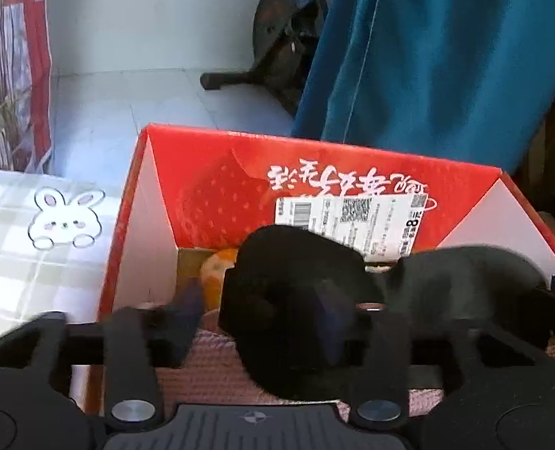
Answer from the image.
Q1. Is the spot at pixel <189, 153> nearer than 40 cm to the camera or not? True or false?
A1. true

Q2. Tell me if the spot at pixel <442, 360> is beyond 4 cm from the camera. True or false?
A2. true

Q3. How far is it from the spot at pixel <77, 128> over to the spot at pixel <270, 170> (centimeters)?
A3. 131.6 cm

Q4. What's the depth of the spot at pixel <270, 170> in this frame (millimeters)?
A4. 301 mm

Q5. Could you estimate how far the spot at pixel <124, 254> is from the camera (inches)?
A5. 7.5 in

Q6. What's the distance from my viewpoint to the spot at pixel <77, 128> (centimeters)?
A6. 136.2 cm

